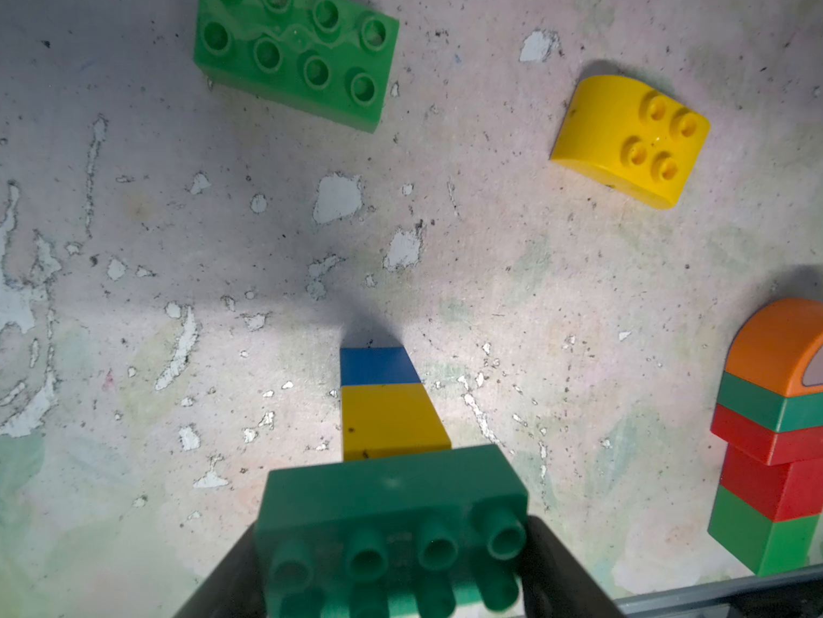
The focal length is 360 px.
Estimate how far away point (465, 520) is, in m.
0.080
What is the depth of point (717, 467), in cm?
23.0
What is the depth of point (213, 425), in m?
0.173
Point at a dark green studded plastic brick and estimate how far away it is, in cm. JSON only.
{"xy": [290, 43], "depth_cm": 12.3}
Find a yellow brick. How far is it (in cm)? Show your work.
Pixel: (631, 138)
Edges: (569, 109), (693, 166)
Apparent size = sqrt((693 - 569)^2 + (166 - 109)^2) = 136 px
Actual size: about 5.8 cm
Distance from the camera = focal length * actual size / apparent size = 360 * 5.8 / 136 = 15.4 cm
